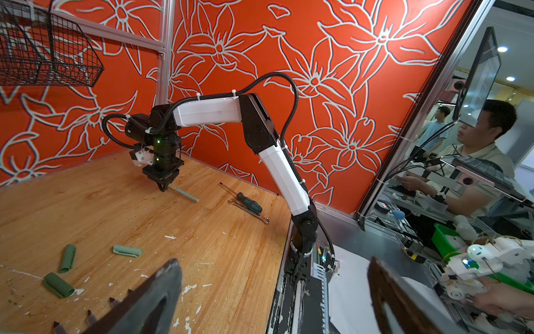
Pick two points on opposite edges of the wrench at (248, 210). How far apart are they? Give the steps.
Physical size ≈ 16.8 cm
Opposite edges: (228, 199), (269, 222)
Size in pixels = √((269 − 228)² + (222 − 199)²) = 47 px
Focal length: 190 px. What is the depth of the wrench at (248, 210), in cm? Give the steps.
Depth = focal length × physical size ÷ size in pixels = 190 × 16.8 ÷ 47 = 67.9 cm
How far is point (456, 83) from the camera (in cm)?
59.1
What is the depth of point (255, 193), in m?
0.77
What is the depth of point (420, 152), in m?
0.69
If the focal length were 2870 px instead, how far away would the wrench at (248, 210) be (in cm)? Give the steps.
Depth = focal length × physical size ÷ size in pixels = 2870 × 16.8 ÷ 47 = 1025.9 cm
